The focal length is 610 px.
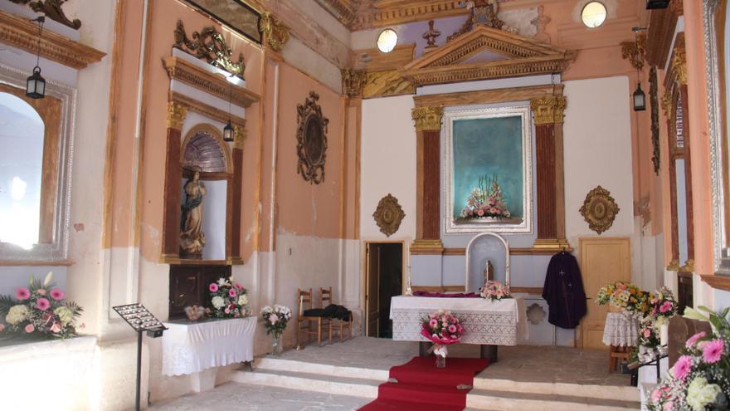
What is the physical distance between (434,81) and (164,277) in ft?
24.2

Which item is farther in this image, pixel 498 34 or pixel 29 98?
pixel 498 34

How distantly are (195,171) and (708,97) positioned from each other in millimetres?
7161

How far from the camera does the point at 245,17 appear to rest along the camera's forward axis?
10.4 meters

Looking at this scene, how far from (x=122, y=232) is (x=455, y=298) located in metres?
5.00

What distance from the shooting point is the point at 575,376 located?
866cm

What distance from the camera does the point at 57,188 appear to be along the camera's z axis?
283 inches

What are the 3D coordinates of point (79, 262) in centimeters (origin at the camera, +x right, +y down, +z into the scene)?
(-347, 70, 739)

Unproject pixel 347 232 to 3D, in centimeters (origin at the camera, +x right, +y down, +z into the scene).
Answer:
(-40, 60, 1367)

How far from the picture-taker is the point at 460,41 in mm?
12836

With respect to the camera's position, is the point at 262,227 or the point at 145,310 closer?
the point at 145,310

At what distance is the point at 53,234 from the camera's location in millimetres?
7141

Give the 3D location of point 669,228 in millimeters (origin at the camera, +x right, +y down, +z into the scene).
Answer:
(4256, 325, 8523)

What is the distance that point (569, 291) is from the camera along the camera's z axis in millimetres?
11688

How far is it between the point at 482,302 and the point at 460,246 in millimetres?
3525

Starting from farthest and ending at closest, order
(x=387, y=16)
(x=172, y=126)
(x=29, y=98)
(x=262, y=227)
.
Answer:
(x=387, y=16) > (x=262, y=227) > (x=172, y=126) > (x=29, y=98)

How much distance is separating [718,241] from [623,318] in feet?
13.2

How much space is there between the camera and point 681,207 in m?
7.54

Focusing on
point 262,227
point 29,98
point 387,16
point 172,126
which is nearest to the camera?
point 29,98

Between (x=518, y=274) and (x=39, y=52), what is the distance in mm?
9202

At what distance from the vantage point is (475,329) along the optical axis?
930cm

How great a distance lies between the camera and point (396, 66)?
13.7 metres
